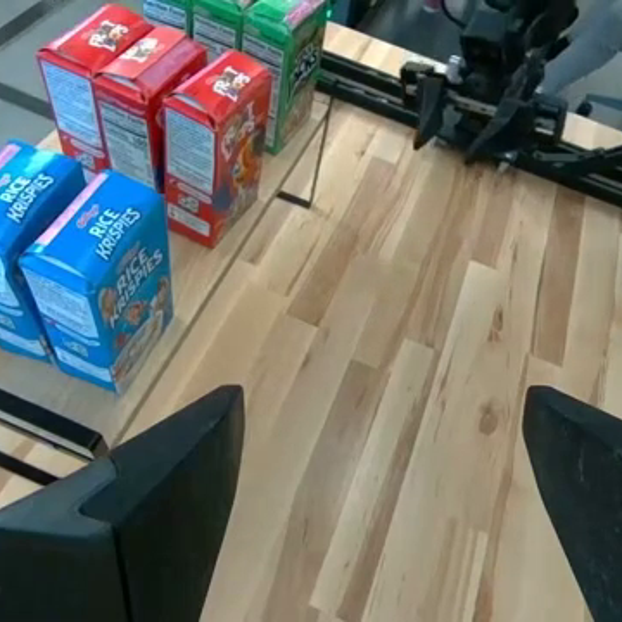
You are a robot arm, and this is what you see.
Relative to the gripper, how far over to the left or right is the green cereal box at (285,50)? Report lengths in metres. Format: JSON Use signs: + is right.
Answer: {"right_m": -0.053}
What lateral offset do the fingertips have to make up to be aligned with the red box at (216,109)? Report lengths in metres. Format: JSON Positive means right.
Answer: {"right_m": -0.088}
Describe the move, relative to the hand, that would put the fingertips at the blue rectangular cardboard cereal box at (28,184). Report lengths in metres. Format: JSON Use signs: + is right and down and forward.
Answer: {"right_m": -0.173, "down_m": -0.021, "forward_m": 0.198}
How far must the end effector move forward until its tips are level with the green cereal box at (285,50)? Report lengths in metres. Format: JSON
Answer: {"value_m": 0.372}
Find the gripper-frame vertical offset from the pointing axis to the green cereal box at (285,50). Report lengths in metres. Format: JSON Count down as positive.
Answer: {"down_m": -0.100}
